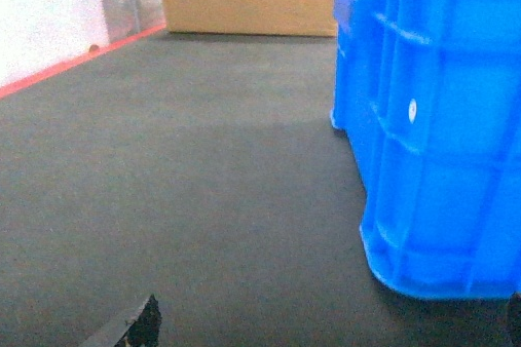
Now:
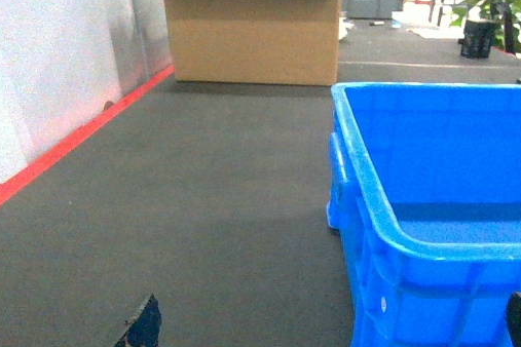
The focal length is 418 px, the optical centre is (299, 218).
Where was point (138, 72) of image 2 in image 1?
[128, 26]
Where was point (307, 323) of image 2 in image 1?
[311, 206]
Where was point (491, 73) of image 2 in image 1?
hidden
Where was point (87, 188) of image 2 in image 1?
[63, 103]
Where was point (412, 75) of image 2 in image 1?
hidden
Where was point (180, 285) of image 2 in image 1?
[161, 175]
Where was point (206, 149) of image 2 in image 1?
[197, 77]
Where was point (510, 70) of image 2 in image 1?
hidden
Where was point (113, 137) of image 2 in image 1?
[97, 68]
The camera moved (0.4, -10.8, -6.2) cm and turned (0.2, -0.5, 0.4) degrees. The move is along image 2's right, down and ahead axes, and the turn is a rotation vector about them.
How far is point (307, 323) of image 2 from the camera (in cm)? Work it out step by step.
Same point in image 1: (311, 206)
Lens distortion: small
Without the rotation = (311, 206) rotated by (-0.2, 0.5, -0.4) degrees = (315, 207)
Disparity in y = 207 - 323 = -116 px
Pixels from centre = 207 - 218 = -11 px
Depth = (focal length * move down - pixels from centre * move ahead) / disparity = (418 * (-10.8) - (-11) * (-6.2)) / (-116) = (-4514.4 - 68.2) / (-116) = -4582.6 / (-116) = 39.5 cm
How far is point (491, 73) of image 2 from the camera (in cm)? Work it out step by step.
Same point in image 1: hidden, so can't triangulate
Depth by eye: about 140.3 cm
